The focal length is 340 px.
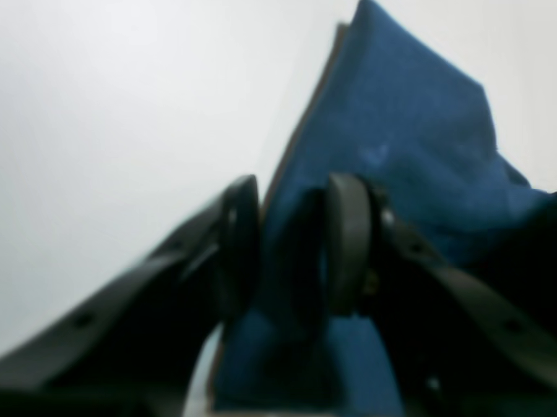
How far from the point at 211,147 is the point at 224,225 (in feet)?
0.113

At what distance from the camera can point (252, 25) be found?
0.120 m

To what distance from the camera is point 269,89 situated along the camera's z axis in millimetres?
124

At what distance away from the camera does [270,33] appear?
0.123 m

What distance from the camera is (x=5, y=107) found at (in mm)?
85

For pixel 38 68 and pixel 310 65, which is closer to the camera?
pixel 38 68

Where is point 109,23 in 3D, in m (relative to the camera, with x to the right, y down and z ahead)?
(-0.047, -0.051, 0.096)

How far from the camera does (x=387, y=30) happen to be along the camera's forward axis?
0.146m

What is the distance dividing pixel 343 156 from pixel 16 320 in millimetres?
117

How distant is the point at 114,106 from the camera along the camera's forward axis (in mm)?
98

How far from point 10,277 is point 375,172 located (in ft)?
0.428

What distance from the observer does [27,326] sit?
0.088 meters

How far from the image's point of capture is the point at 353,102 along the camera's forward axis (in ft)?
0.459

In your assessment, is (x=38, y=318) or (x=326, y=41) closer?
(x=38, y=318)

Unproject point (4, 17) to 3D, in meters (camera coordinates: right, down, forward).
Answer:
(-0.066, -0.046, 0.085)

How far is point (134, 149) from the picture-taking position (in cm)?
10.1

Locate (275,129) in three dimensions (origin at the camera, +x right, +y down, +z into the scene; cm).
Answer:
(-0.1, -2.9, 12.6)

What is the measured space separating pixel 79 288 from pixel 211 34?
0.087m
